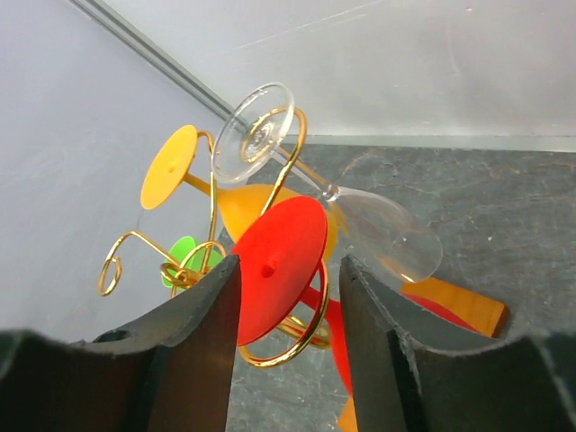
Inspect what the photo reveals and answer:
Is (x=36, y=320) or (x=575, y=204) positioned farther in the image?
(x=36, y=320)

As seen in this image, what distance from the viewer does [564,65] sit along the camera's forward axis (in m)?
0.382

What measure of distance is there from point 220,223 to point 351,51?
19.51 inches

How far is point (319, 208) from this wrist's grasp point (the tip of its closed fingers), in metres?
0.030

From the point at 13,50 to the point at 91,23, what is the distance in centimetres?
13.9

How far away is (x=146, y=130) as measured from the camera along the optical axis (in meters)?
0.812

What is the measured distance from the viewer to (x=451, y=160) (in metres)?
0.548

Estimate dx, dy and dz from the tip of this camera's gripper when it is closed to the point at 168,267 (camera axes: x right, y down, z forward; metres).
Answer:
(-0.076, 0.015, 0.096)

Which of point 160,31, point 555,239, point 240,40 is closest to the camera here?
point 555,239

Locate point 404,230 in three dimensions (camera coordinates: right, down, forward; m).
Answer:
(0.094, 0.012, 0.312)

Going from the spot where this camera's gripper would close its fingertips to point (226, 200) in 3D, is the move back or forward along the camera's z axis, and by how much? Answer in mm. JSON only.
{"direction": "forward", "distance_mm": 193}

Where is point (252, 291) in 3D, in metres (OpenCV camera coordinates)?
(-0.015, 0.033, 0.171)

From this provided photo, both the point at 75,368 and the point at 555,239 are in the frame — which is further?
the point at 555,239

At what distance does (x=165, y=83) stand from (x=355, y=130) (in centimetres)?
41.4

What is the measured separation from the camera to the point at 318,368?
542mm

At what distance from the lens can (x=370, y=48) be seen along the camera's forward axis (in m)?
0.495

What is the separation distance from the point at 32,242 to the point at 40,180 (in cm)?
11.6

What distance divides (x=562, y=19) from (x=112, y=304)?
0.867 meters

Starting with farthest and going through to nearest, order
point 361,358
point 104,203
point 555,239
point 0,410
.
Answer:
1. point 104,203
2. point 555,239
3. point 361,358
4. point 0,410

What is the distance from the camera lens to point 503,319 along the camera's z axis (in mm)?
404

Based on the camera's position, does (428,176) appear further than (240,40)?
No

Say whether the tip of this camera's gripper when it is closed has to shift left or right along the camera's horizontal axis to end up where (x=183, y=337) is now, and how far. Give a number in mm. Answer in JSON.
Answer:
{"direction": "left", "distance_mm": 21}

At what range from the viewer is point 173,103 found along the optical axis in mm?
836

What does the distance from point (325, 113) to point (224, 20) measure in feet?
0.755

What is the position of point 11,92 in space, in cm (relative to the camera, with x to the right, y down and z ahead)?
(-46.9, -21.0, 66.2)

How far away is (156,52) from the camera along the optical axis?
0.777m

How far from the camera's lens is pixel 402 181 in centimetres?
59.1
